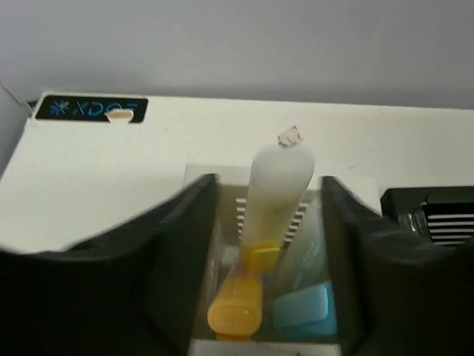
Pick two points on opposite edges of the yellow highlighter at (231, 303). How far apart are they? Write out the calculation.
Real span: about 2.1 cm
Edge pixels: (211, 303), (261, 303)
Apparent span = 261 - 211 = 50 px
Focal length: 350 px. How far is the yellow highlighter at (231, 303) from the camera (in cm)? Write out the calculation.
Depth = focal length * real span / apparent span = 350 * 2.1 / 50 = 14.7 cm
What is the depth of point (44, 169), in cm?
33.3
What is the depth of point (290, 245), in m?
0.201
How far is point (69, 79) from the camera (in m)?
0.370
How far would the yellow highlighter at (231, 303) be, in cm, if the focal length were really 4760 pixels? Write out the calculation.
Depth = focal length * real span / apparent span = 4760 * 2.1 / 50 = 199.9 cm
